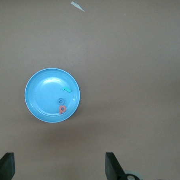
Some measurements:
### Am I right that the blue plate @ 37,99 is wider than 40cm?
no

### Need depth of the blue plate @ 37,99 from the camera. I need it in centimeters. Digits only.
57.1

